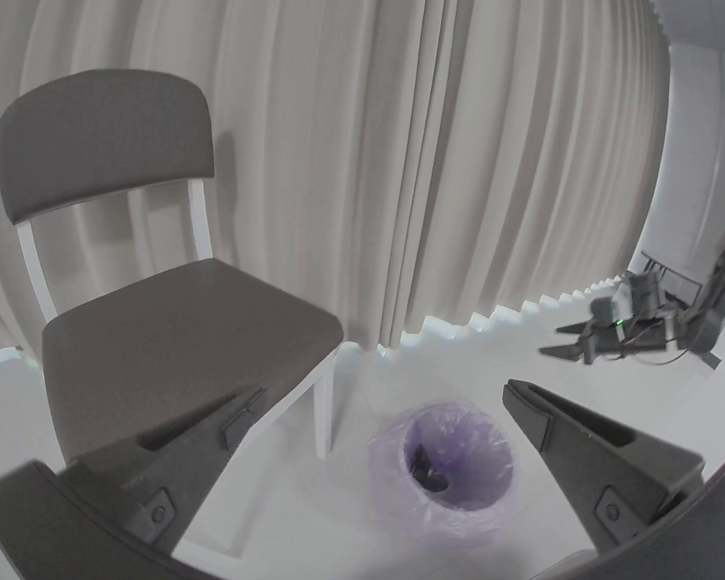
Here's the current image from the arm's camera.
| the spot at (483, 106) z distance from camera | 0.614 metres. |
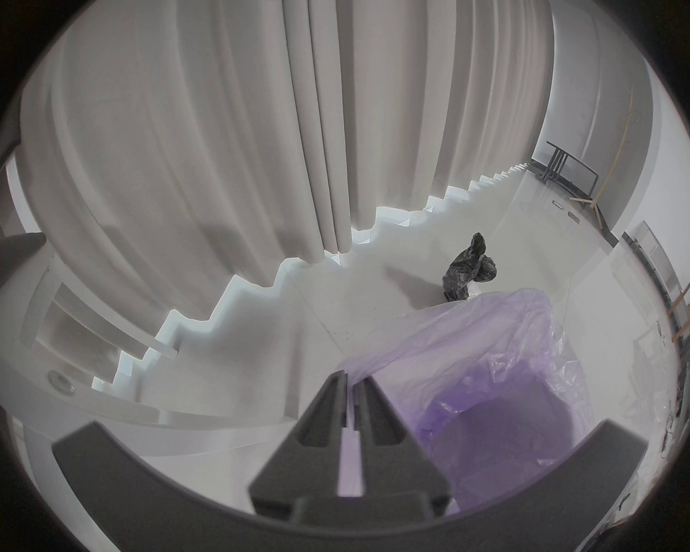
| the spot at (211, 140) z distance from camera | 0.207 metres. |
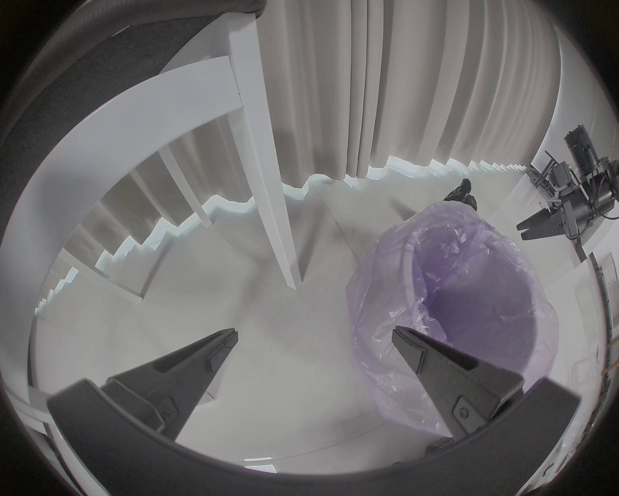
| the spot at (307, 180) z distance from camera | 0.618 metres. |
